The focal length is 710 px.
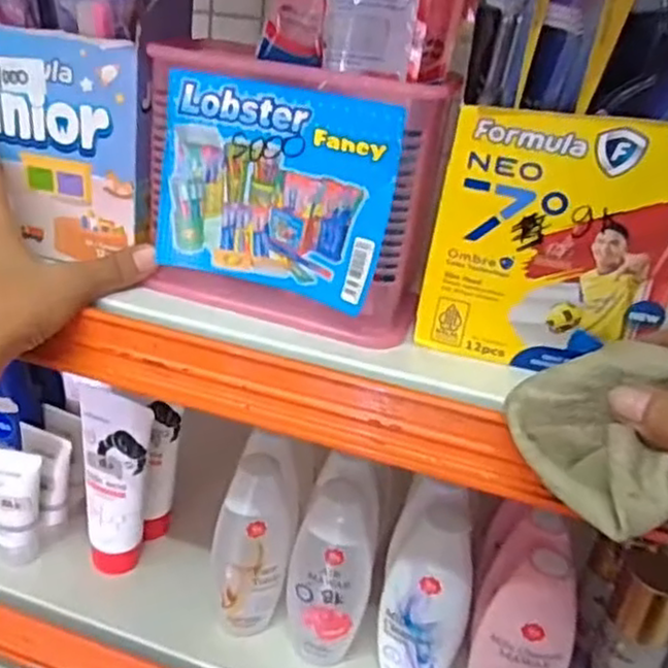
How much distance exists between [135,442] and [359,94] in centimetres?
28.4

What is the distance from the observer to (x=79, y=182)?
379 mm

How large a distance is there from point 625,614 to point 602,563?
37mm

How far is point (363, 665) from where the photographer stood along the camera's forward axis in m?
0.50

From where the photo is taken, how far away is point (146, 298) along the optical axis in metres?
0.39

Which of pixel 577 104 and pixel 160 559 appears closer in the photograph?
pixel 577 104

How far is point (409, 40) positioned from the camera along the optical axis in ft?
1.06

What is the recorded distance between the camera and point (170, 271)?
0.39 meters

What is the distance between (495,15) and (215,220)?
16.2 cm

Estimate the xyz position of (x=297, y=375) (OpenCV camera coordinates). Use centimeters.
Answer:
(-1.8, 2.0, 34.6)

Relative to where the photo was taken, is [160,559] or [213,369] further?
[160,559]

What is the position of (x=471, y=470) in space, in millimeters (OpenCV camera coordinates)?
(60, 60, 330)

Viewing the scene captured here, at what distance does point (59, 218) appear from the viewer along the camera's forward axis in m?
0.39

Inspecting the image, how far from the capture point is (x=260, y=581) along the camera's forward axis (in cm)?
48.3

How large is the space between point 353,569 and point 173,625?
169mm

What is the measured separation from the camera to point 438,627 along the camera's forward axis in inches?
17.66

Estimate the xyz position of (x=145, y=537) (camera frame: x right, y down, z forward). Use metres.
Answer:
(-0.147, 0.158, 0.555)

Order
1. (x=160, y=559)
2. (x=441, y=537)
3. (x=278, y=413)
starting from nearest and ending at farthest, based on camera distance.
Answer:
1. (x=278, y=413)
2. (x=441, y=537)
3. (x=160, y=559)

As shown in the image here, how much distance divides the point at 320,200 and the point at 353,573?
9.47 inches

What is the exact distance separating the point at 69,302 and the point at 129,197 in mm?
69

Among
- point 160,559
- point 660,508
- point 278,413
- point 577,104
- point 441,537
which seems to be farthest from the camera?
point 160,559

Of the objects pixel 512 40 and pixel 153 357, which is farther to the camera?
pixel 153 357

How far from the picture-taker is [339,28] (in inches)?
12.58
